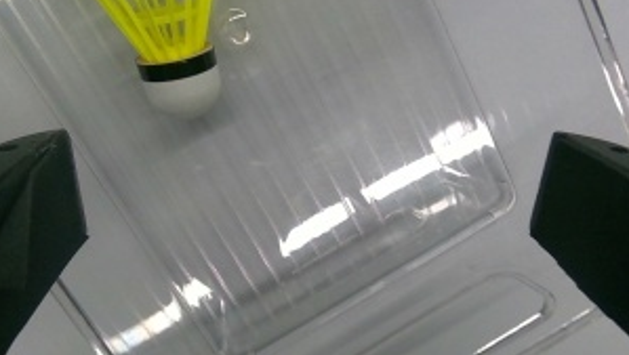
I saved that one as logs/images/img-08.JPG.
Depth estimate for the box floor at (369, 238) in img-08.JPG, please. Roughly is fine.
0.20m
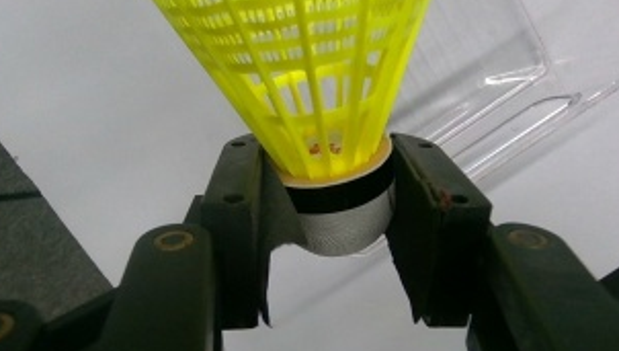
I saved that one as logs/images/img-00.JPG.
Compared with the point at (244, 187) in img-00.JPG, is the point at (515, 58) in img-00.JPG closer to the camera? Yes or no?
no
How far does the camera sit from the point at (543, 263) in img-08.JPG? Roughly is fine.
0.23m
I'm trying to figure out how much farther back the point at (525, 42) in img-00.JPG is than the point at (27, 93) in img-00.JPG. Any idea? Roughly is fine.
0.09m
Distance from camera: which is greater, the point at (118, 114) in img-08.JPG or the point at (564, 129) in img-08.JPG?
the point at (564, 129) in img-08.JPG
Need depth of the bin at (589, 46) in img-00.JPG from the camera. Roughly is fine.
0.32m
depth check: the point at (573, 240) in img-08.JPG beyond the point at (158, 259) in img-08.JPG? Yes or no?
no
